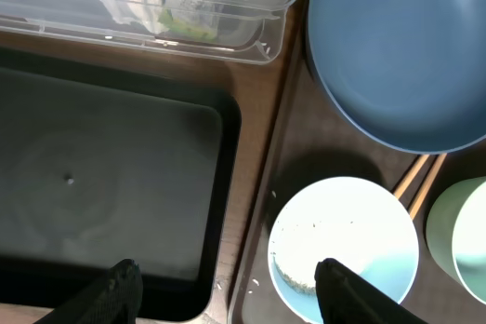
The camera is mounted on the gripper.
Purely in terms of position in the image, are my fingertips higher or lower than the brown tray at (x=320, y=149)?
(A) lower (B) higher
(A)
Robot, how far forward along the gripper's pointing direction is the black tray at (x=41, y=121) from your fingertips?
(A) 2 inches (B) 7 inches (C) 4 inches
(B)
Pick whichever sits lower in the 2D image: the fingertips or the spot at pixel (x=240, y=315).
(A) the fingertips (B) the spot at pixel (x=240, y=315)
(B)
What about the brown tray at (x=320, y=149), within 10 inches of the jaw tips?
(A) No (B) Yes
(B)
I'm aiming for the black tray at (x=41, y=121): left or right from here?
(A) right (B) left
(B)
